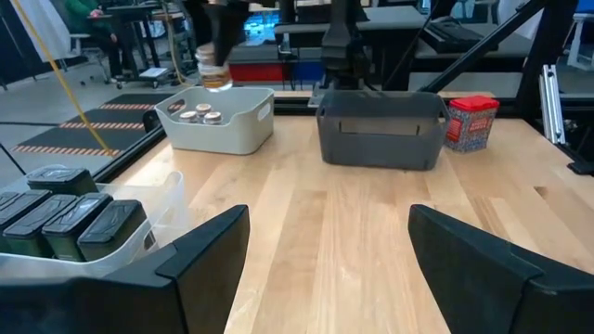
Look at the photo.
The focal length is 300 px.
**For alignment with the white bin at pixel <244, 130>, is a left correction of the hand required? Return JSON.**
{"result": true}

**How far must I push the gripper forward so the fingertips line up with the white bin at pixel <244, 130> (cm)? Return JSON.**
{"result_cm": 40.0}

